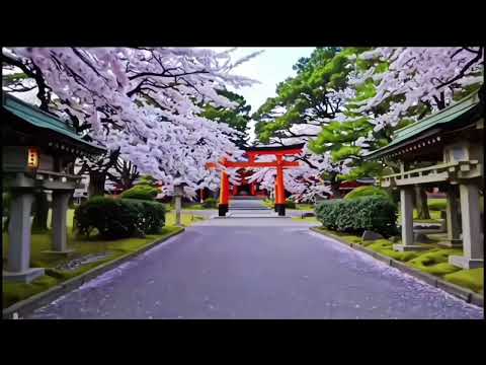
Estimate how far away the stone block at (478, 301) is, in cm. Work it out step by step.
Edges: (477, 293), (477, 306)
Real span ~ 18.4 cm
Span in pixels = 306 - 293 = 13 px
Focal length ~ 350 px
Distance = focal length * real span / span in pixels = 350 * 18.4 / 13 = 495.4 cm
